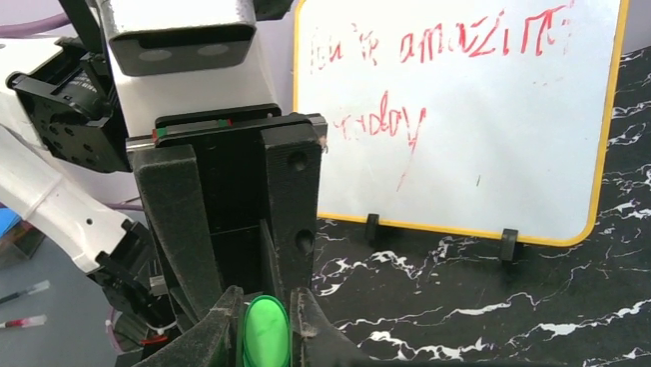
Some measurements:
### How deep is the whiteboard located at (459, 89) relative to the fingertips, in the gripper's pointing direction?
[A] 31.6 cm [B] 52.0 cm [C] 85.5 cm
A

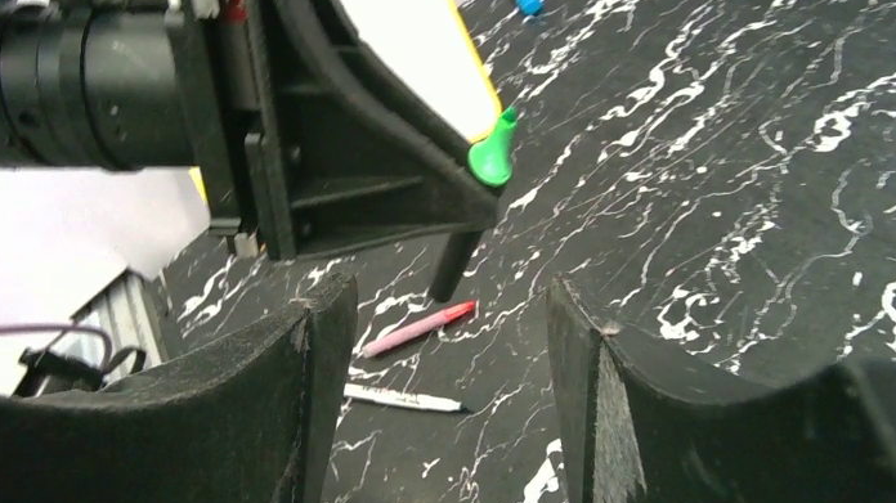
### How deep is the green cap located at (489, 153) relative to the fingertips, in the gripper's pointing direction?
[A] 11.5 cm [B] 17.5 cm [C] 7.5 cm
C

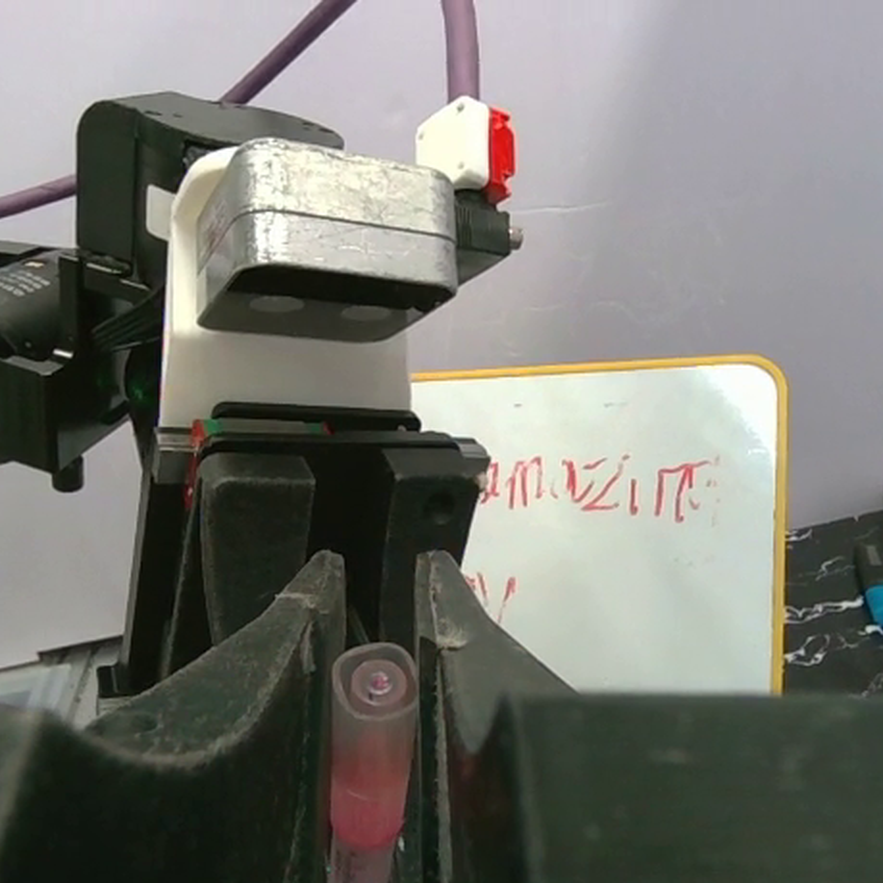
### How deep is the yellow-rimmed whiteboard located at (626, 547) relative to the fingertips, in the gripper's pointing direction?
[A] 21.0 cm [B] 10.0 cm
A

